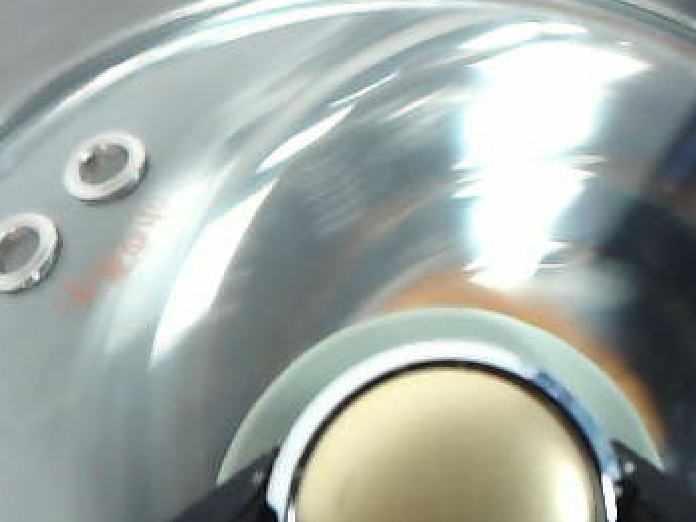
the spot at (36, 149) observed depth: 194 millimeters
the spot at (38, 489) behind the spot at (508, 380) (depth): 270 millimeters
proximity winner the spot at (375, 368) vs the spot at (369, 153): the spot at (375, 368)
depth of the spot at (141, 88): 198 millimeters
